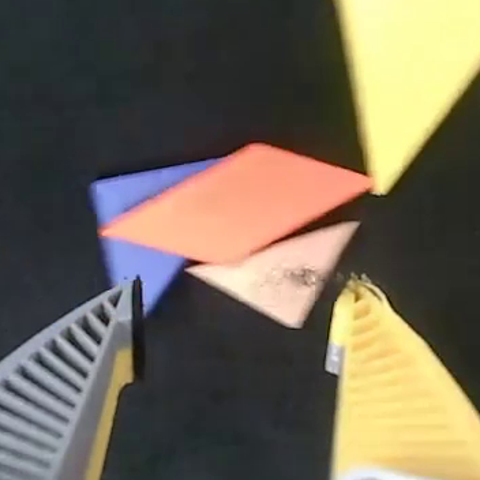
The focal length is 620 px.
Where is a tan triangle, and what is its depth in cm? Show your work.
Position in the image: (280, 277)
Edge pixels: (272, 245), (296, 327)
Apparent size = sqrt((296 - 272)^2 + (327 - 245)^2) = 85 px
Actual size: about 2.4 cm
Depth = focal length * actual size / apparent size = 620 * 2.4 / 85 = 17.5 cm
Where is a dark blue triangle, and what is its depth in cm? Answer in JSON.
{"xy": [115, 199], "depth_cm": 17.7}
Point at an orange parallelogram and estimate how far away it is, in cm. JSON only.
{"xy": [239, 201], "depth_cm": 16.6}
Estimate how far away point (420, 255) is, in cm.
17.4
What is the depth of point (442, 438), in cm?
9.0
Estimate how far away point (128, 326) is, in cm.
11.7
